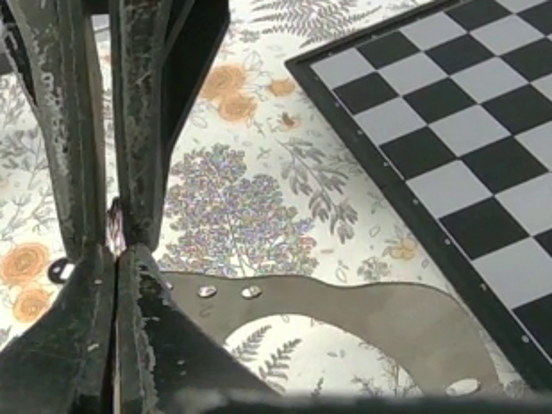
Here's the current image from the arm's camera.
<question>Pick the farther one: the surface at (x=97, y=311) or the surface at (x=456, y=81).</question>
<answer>The surface at (x=456, y=81)</answer>
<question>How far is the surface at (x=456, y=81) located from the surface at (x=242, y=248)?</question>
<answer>18.7 cm</answer>
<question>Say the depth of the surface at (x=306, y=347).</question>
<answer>45.2 cm</answer>
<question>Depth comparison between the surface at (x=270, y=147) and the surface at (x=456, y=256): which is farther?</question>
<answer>The surface at (x=270, y=147)</answer>
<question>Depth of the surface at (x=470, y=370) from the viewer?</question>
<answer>42.5 cm</answer>
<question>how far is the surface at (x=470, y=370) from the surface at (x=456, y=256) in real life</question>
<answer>6.4 cm</answer>
